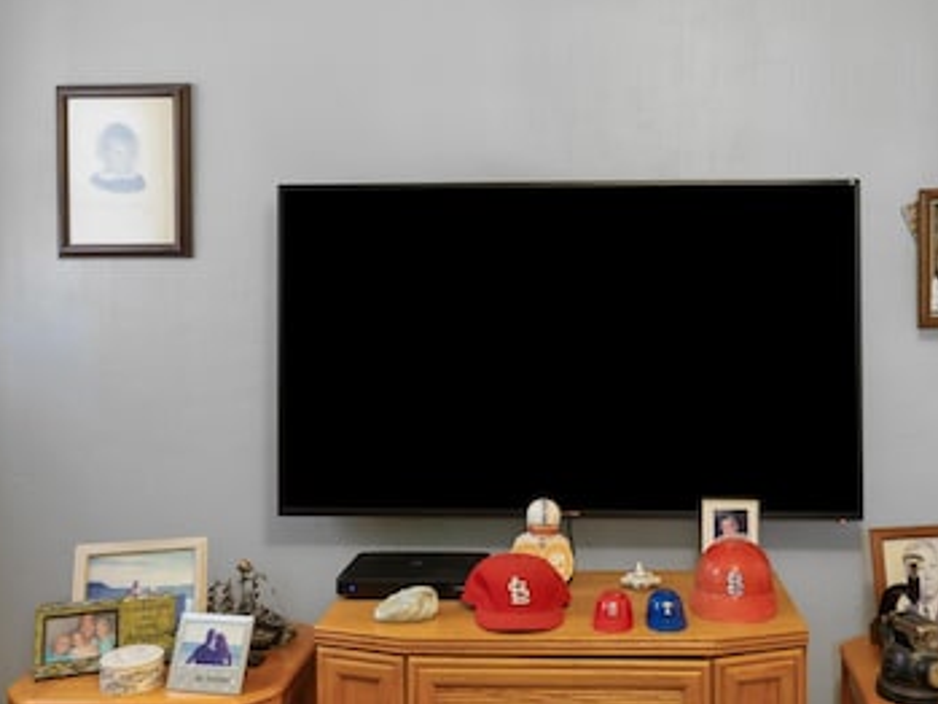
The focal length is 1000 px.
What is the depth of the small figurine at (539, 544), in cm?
234.8
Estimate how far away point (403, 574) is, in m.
2.36
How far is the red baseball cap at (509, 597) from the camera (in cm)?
211.5
